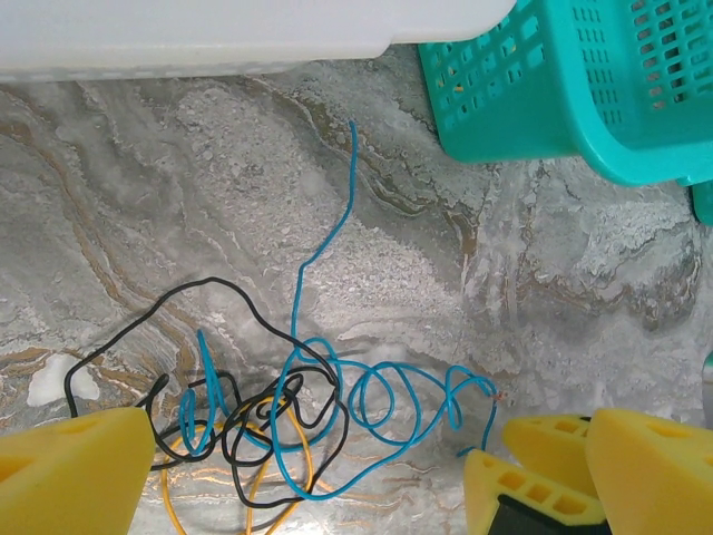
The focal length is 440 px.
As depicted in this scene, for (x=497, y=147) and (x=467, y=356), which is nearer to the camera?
(x=497, y=147)

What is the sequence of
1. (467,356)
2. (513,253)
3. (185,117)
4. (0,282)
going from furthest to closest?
(513,253)
(467,356)
(185,117)
(0,282)

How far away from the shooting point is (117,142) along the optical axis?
169 millimetres

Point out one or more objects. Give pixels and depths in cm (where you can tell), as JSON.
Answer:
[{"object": "thin yellow cable", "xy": [165, 495]}, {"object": "thin black cable", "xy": [217, 282]}, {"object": "teal latticed plastic basket", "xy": [579, 78], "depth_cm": 13.7}]

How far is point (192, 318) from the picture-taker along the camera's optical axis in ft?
0.580

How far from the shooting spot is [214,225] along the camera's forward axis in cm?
18.4

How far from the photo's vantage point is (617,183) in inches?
5.86

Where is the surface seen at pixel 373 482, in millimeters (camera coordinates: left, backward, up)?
(-6, -209, -103)

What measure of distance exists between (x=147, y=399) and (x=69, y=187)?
84 millimetres

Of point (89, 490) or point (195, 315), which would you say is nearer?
point (89, 490)

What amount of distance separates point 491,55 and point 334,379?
156 millimetres

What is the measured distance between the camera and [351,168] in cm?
21.7

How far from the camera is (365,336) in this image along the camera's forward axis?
0.699 ft

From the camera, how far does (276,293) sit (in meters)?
0.194

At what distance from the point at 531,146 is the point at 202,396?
171 millimetres

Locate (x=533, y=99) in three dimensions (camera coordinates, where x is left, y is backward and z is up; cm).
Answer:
(-6.5, -16.5, 6.4)

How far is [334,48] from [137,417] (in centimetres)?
9.0

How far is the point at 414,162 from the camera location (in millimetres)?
235
